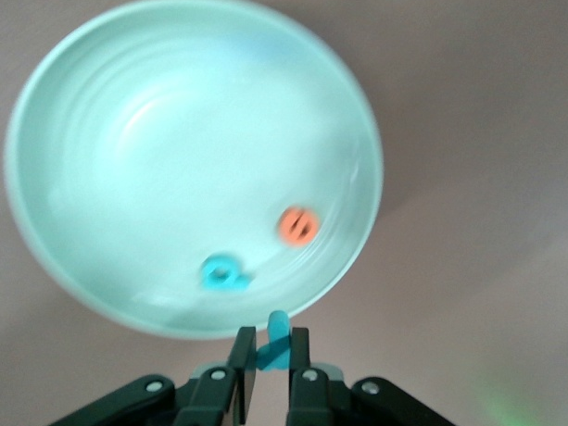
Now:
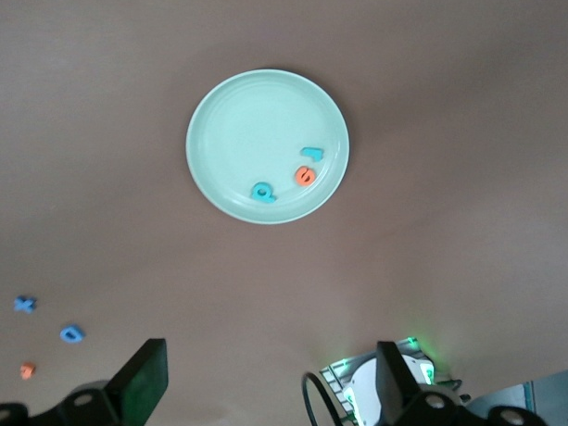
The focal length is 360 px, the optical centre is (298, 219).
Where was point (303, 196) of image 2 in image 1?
[303, 264]
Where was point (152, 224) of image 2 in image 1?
[23, 372]
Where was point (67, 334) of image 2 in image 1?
out of view
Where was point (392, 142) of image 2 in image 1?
[455, 127]
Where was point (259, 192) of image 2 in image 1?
[216, 274]
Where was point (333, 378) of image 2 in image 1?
out of view
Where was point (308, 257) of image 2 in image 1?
[330, 361]
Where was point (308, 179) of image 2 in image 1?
[306, 230]
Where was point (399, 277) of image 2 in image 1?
[487, 355]
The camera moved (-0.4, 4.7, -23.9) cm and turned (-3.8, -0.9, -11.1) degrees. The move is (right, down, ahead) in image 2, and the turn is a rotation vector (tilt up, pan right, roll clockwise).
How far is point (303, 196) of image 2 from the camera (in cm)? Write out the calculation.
Same point in image 1: (303, 264)
Lens distortion: small
With the camera's turn undone = (303, 264) rotated by (3.8, 0.9, 11.1) degrees = (302, 241)
Parallax in y = 241 - 196 = 45 px
Pixels from centre = 241 - 219 = 22 px
Depth = (focal length · move down - pixels from centre · move ahead) / parallax = (360 · 4.7 - 22 · (-23.9)) / 45 = (1692 - (-525.8)) / 45 = 2217.8 / 45 = 49.3 cm
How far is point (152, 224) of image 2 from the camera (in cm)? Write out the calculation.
Same point in image 1: (23, 372)
Lens distortion: small
With the camera's turn undone = (23, 372) rotated by (3.8, 0.9, 11.1) degrees = (16, 290)
Parallax in x = 16 - 152 = -136 px
Pixels from centre = 16 - 298 = -282 px
Depth = (focal length · move right - pixels from centre · move ahead) / parallax = (360 · (-0.4) - (-282) · (-23.9)) / (-136) = (-144 - 6739.8) / (-136) = -6883.8 / (-136) = 50.6 cm
